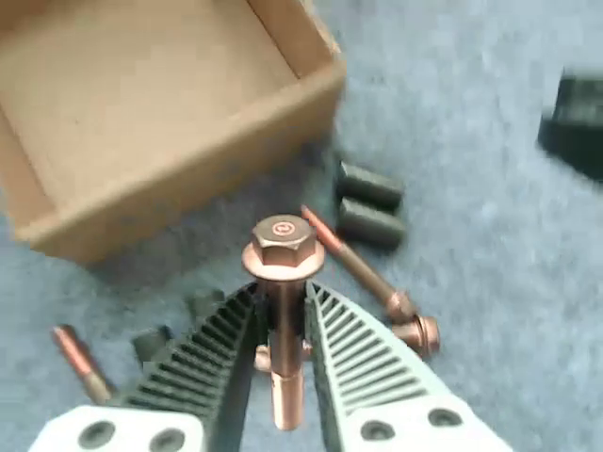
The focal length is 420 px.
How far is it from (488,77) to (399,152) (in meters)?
0.076

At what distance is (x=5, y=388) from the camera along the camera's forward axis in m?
0.201

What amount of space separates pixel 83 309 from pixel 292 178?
4.96 inches

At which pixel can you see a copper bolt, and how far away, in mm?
(284, 247), 106 mm

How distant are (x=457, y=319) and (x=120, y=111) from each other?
0.703 feet

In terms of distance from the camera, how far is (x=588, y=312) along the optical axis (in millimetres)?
227

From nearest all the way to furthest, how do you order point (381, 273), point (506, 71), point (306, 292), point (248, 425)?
point (306, 292)
point (248, 425)
point (381, 273)
point (506, 71)

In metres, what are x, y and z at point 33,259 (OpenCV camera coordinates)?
(-0.136, 0.017, 0.217)

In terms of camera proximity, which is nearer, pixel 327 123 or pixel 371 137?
pixel 327 123

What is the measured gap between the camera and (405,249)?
230 millimetres

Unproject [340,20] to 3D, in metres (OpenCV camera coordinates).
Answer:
(0.024, -0.125, 0.260)

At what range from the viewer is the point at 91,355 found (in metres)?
0.206

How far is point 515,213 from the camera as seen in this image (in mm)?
239

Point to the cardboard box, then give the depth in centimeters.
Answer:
[189,180], 18.8 centimeters

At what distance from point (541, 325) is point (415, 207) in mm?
89

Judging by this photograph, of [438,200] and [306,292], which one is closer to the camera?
[306,292]

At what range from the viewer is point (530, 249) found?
0.234 m

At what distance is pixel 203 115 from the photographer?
9.42 inches

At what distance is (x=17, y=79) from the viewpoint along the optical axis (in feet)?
0.774
